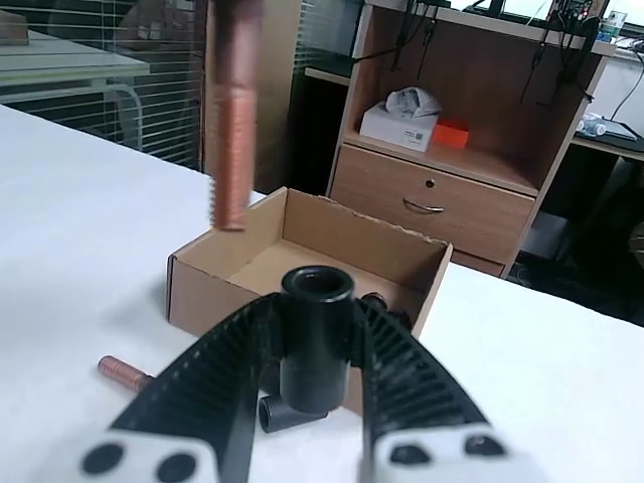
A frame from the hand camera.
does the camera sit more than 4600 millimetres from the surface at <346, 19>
no

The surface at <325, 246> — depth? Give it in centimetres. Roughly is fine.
41

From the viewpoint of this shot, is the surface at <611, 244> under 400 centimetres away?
yes

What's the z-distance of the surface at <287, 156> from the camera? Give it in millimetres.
1665

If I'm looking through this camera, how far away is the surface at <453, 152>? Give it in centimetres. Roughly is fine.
125

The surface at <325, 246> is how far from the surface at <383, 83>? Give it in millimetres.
1048

